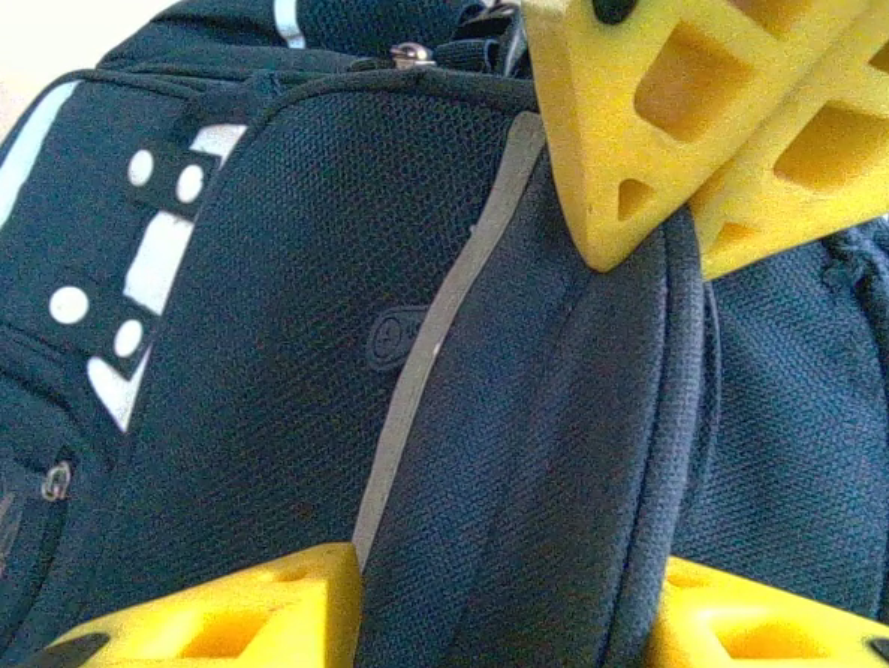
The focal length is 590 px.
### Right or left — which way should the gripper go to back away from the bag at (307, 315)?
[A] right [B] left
[A] right

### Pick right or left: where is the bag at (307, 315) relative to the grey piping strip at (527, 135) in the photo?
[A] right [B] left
[B] left

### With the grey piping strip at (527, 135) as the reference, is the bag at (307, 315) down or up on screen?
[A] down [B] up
[A] down

